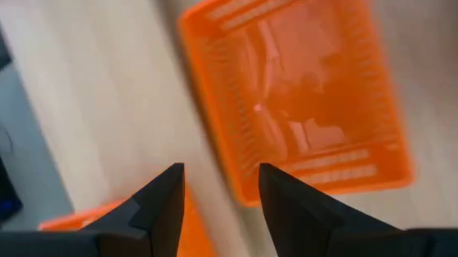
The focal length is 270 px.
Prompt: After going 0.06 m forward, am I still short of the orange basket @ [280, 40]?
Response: Yep

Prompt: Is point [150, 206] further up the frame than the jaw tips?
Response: Nope

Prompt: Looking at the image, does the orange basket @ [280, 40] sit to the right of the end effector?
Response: Yep

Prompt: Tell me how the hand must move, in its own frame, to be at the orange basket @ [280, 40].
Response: Right by 0.055 m; up by 0.050 m; forward by 0.138 m

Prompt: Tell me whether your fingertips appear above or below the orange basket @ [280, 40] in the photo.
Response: Below

